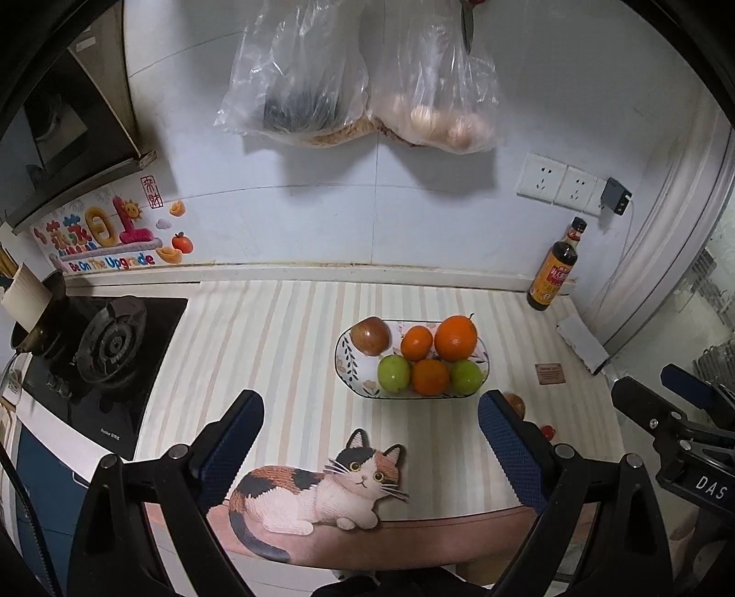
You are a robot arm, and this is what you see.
* **range to the point at (448, 118) (centimetres):** 26
* **the point at (448, 118) to the point at (549, 150) dist (centimetres):** 25
* **the point at (375, 550) distance from lens (centimetres):** 30
* **the point at (549, 150) camera range (centimetres):** 36
* **sensor-to-point at (173, 278) distance (centimetres):** 60
* **the point at (398, 282) depth (centimetres):** 62
